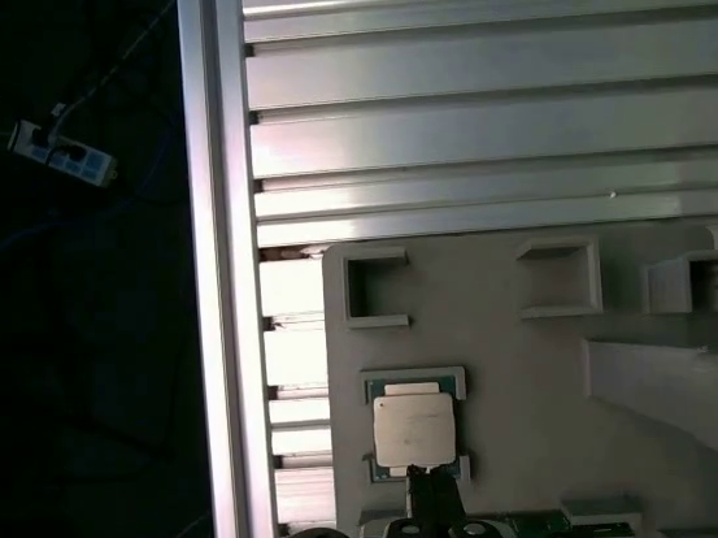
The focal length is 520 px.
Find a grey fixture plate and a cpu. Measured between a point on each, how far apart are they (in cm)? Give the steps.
Grey fixture plate: at (510, 391), depth ≈ 28.5 cm
Cpu: at (413, 430), depth ≈ 27.1 cm
Gap across the image ≈ 5.7 cm
Depth gap = 28.5 - 27.1 = 1.4 cm
Distance = √(gap across the image² + depth gap²) = √(5.7² + 1.4²) = 5.9 cm
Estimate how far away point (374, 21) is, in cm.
29.4
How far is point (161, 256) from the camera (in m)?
1.135
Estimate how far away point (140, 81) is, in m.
1.146
